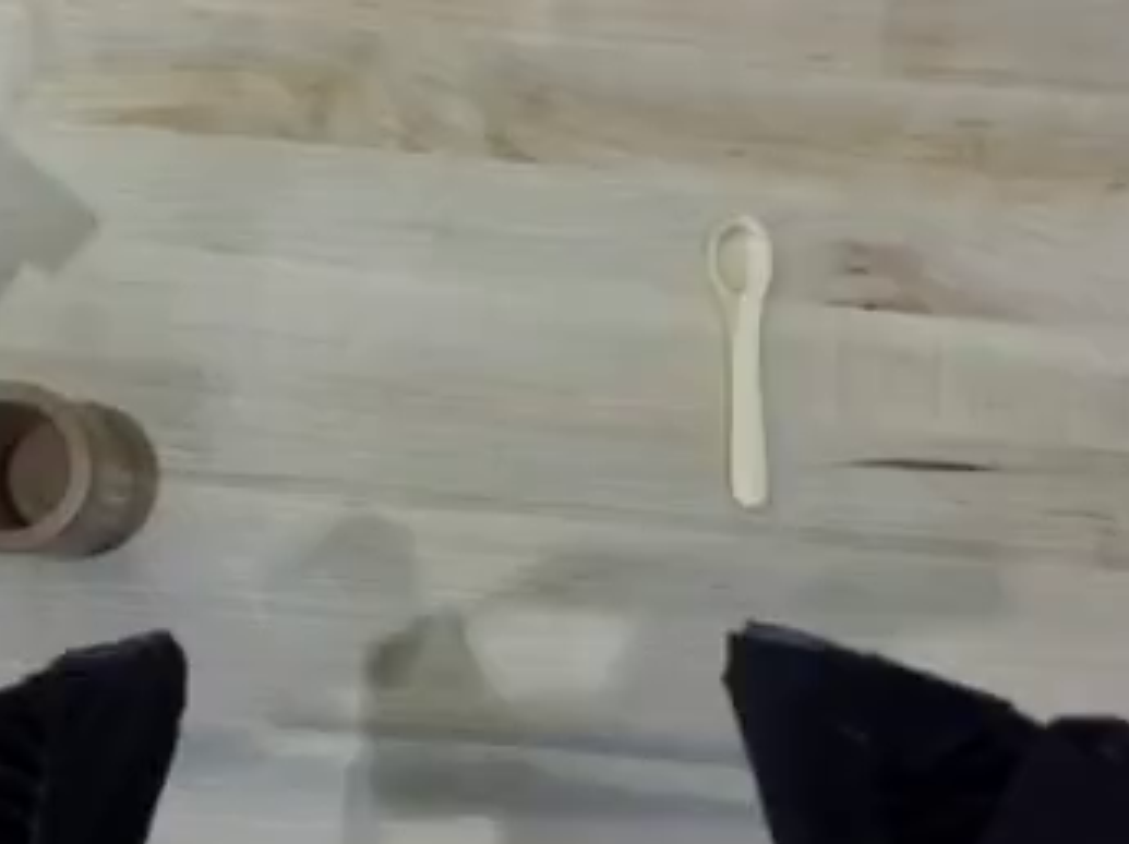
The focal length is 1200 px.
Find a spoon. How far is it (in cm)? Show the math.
Pixel: (741, 345)
Edges: (739, 217), (739, 505)
Apparent span = 505 - 217 = 288 px
Actual span: about 11.2 cm
Depth = focal length * actual span / apparent span = 1200 * 11.2 / 288 = 46.7 cm
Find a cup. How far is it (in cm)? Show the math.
Pixel: (37, 469)
Edges: (32, 554), (47, 392)
Apparent span = sqrt((47 - 32)^2 + (554 - 392)^2) = 163 px
Actual span: about 5.5 cm
Depth = focal length * actual span / apparent span = 1200 * 5.5 / 163 = 40.5 cm
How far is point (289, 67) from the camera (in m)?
0.466
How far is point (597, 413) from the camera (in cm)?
46.2
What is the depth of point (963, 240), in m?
0.464
